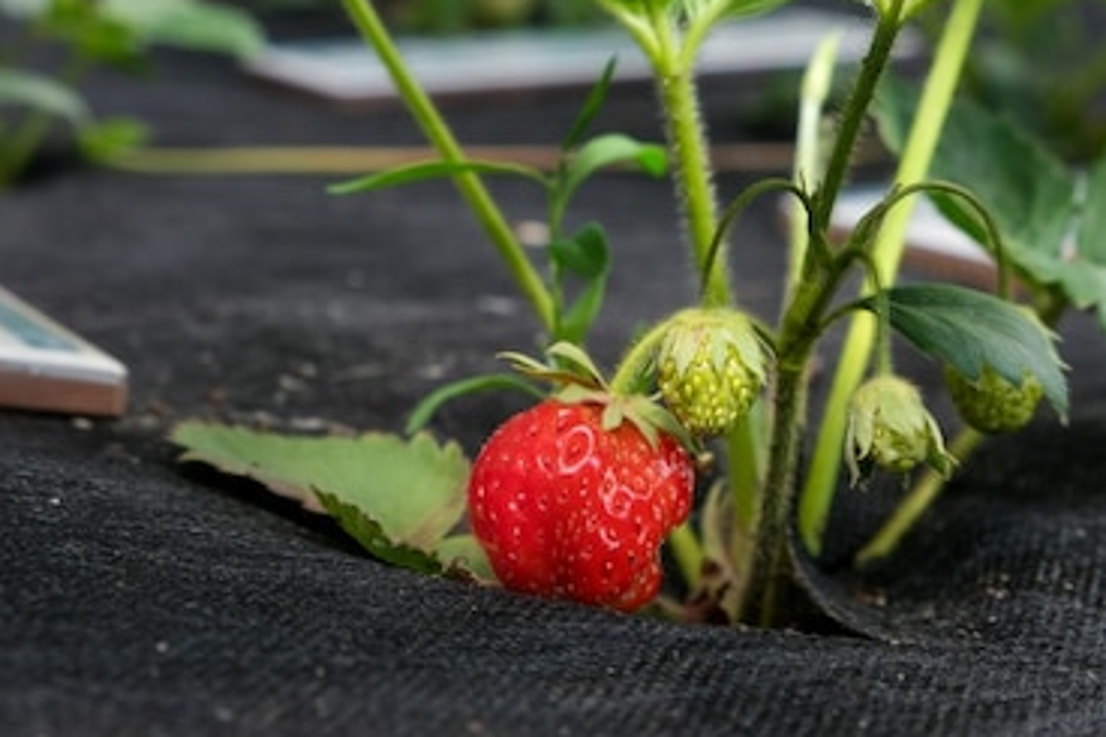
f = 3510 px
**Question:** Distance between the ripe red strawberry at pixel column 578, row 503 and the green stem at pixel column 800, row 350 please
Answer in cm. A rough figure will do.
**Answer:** 4cm.

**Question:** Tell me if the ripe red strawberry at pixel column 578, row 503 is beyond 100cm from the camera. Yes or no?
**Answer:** No.

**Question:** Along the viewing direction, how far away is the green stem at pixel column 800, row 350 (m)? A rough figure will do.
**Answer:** 0.52m.

